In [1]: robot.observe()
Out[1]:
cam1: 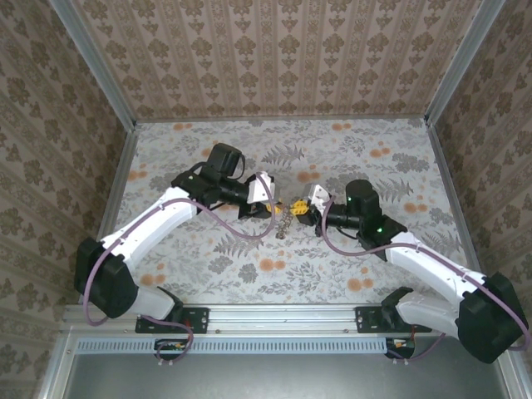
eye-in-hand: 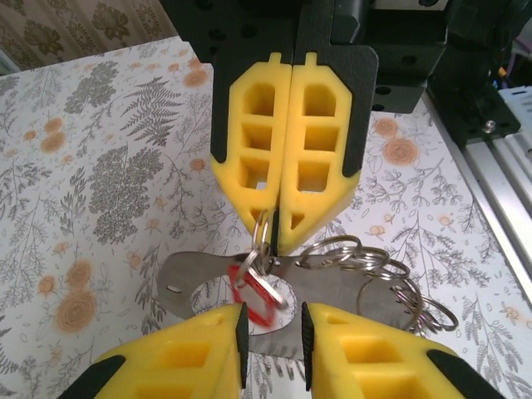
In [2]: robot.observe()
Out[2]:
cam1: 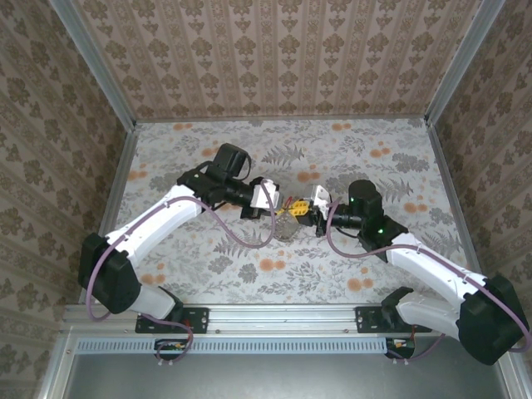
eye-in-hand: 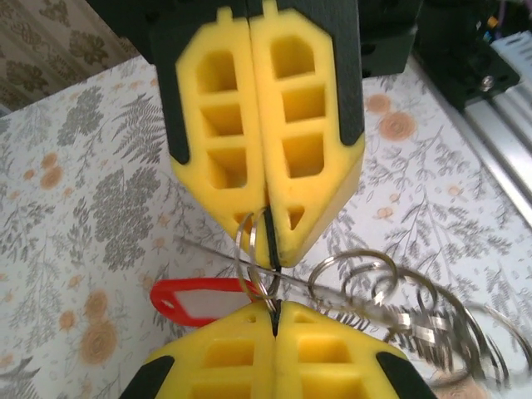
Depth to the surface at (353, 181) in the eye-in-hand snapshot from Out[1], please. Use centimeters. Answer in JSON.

{"answer_cm": 10.3}

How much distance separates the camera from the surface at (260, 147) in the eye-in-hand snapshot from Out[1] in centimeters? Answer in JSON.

{"answer_cm": 11.9}

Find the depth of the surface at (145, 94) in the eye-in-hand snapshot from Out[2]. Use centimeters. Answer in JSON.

{"answer_cm": 52.3}

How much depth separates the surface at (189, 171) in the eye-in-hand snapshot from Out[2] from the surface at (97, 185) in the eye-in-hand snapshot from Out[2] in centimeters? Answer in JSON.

{"answer_cm": 37.1}

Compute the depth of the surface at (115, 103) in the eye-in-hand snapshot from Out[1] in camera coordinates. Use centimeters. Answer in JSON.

{"answer_cm": 51.5}

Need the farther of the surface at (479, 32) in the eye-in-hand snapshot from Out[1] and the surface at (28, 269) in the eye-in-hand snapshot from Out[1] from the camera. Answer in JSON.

{"answer": "surface at (28, 269) in the eye-in-hand snapshot from Out[1]"}

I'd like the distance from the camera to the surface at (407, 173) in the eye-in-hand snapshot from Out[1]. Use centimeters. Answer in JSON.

{"answer_cm": 36.0}

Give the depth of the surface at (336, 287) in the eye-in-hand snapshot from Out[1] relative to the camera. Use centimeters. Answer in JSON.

{"answer_cm": 12.4}

